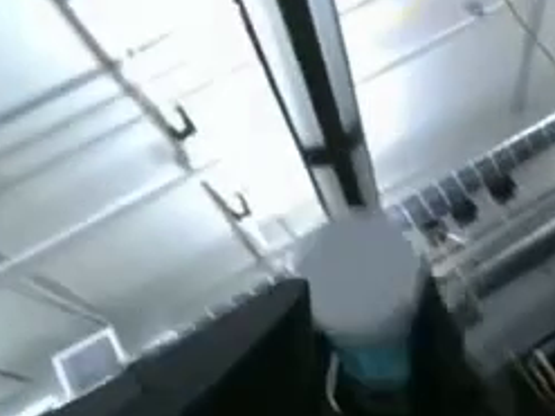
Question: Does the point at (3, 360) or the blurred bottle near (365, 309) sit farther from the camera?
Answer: point at (3, 360)

